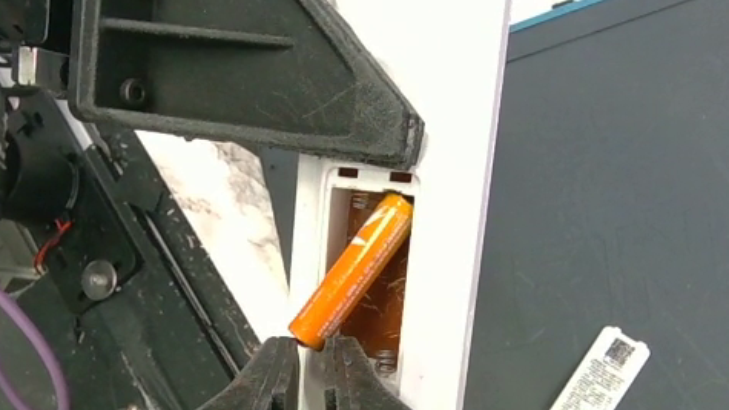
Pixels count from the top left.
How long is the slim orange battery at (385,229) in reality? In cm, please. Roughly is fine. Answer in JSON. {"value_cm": 4}
